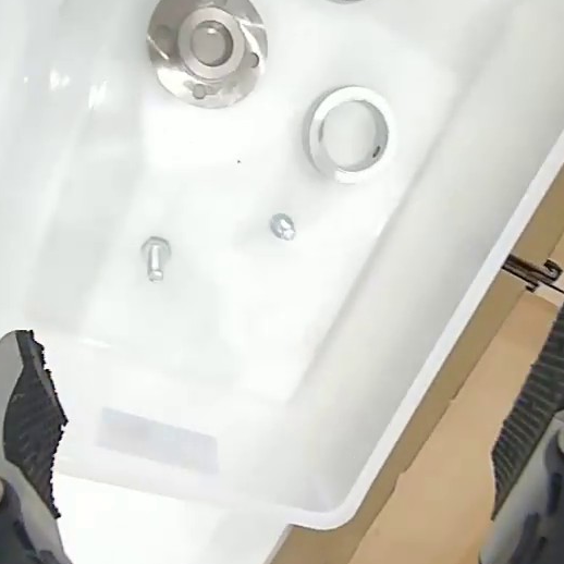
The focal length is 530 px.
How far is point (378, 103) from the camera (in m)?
0.27
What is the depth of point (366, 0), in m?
0.26
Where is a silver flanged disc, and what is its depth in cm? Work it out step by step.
Position in the image: (209, 45)
Opposite edges: (153, 63), (263, 24)
Size in the image = sqrt((263 - 153)^2 + (63 - 24)^2) = 117 px
Physical size ≈ 5.5 cm
Distance from the camera = focal length * physical size / size in the image = 530 * 5.5 / 117 = 24.9 cm
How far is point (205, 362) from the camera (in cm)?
31.7
